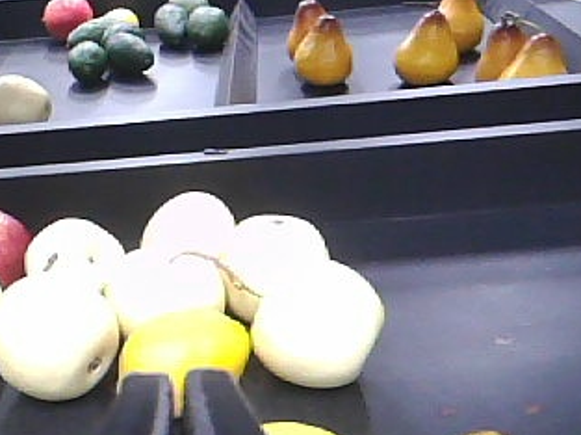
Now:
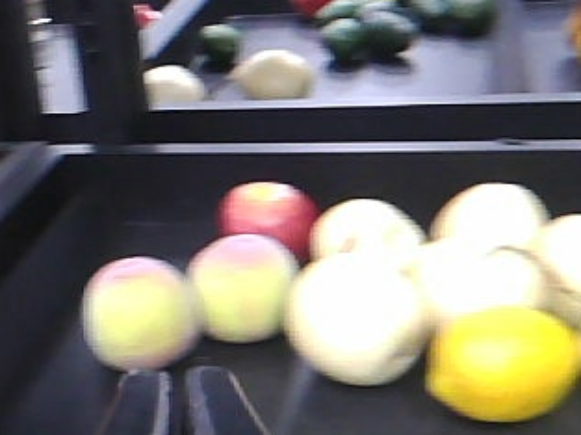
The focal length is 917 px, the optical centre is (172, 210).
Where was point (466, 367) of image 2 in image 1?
[144, 370]
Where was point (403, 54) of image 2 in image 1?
[147, 72]
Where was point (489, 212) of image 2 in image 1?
[183, 221]
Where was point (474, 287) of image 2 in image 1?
[157, 293]
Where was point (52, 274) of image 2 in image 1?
out of view
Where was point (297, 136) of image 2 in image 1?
[25, 160]
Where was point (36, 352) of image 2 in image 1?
out of view
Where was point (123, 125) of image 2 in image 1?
out of view
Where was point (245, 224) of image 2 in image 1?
out of view
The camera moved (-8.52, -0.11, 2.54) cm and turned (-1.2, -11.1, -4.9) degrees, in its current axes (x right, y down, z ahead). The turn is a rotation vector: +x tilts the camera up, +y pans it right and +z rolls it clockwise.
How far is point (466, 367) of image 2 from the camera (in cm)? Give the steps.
Same point in image 1: (144, 370)
Lens distortion: small
Corrected for the turn = (144, 370) rotated by (1.2, 11.1, 4.9) degrees = (310, 357)
Parallax in x = 310 - 466 = -156 px
Pixels from centre = 310 - 172 = 138 px
Depth = (focal length * move right - pixels from centre * move ahead) / parallax = (917 * (-8.52) - 138 * 2.54) / (-156) = (-7812.84 - 350.52) / (-156) = -8163.36 / (-156) = 52.3 cm
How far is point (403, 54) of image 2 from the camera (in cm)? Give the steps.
Same point in image 1: (147, 72)
Lens distortion: small
Corrected for the turn = (147, 72) rotated by (1.2, 11.1, 4.9) degrees = (339, 56)
Parallax in x = 339 - 403 = -64 px
Pixels from centre = 339 - 172 = 167 px
Depth = (focal length * move right - pixels from centre * move ahead) / parallax = (917 * (-8.52) - 167 * 2.54) / (-64) = (-7812.84 - 424.18) / (-64) = -8237.02 / (-64) = 128.7 cm
